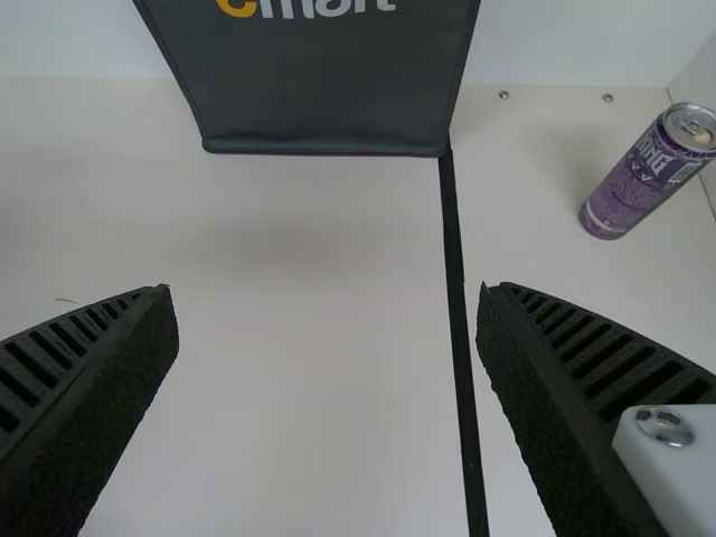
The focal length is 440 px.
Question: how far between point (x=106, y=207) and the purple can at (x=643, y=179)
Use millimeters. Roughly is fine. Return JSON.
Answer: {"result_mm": 563}

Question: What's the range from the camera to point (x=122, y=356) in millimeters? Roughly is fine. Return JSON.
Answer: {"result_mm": 87}

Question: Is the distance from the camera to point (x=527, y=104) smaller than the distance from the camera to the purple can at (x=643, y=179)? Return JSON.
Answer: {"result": false}

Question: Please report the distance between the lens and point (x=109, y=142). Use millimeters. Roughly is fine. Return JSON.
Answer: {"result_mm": 543}

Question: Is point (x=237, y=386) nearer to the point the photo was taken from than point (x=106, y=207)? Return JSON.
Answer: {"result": true}

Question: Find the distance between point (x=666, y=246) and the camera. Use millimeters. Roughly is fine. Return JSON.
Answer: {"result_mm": 492}

